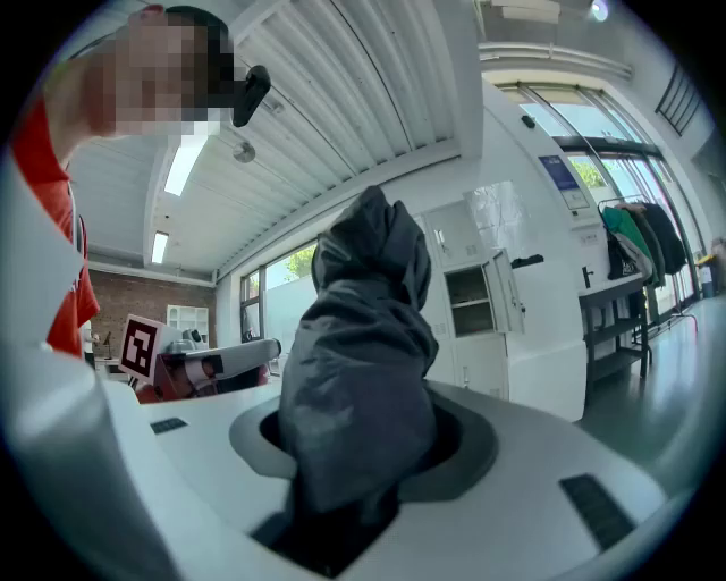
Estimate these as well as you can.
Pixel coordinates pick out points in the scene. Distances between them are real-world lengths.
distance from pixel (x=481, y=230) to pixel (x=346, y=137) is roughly 1.58 m
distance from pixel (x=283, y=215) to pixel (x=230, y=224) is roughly 0.95 m
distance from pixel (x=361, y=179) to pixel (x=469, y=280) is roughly 1.68 m
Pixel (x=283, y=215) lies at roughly 2.40 m from the camera.
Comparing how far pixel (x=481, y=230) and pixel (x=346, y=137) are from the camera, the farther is pixel (x=346, y=137).
